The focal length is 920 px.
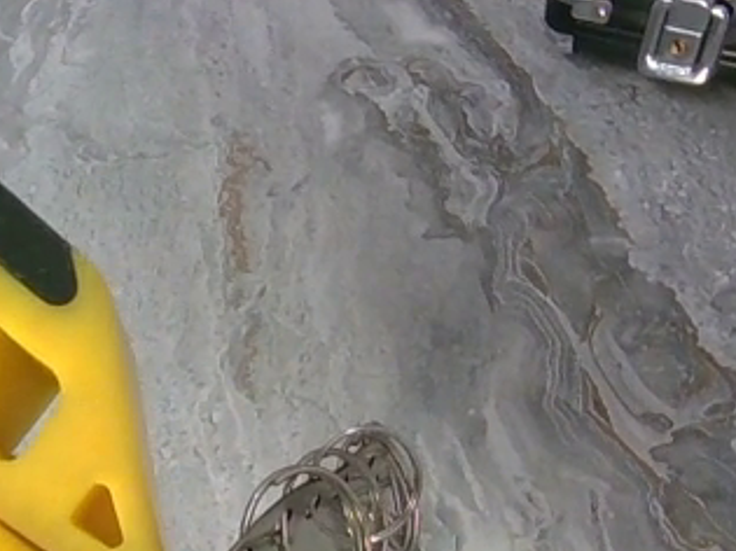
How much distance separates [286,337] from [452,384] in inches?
2.39

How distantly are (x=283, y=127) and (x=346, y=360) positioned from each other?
0.115 m

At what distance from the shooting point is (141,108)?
39.8cm

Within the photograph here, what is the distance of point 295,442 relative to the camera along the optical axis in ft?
0.991

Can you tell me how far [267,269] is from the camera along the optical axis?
13.53 inches

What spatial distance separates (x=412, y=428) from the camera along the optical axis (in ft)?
0.993

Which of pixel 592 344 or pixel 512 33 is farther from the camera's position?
pixel 512 33

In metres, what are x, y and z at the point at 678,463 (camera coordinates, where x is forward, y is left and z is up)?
(0.291, -0.094, -0.058)

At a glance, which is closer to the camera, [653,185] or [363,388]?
[363,388]

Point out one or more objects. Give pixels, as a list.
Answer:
- keyring [332,533]

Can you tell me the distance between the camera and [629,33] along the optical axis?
0.358 metres

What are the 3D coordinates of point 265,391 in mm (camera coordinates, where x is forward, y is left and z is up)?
(314, 36, -40)

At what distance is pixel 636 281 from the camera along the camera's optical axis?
0.329 meters

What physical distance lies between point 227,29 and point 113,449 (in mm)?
360

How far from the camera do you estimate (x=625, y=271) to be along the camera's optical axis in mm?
332

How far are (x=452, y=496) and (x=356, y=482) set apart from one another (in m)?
0.030

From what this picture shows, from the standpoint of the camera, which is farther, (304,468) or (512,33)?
(512,33)

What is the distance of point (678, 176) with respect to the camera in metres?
0.354
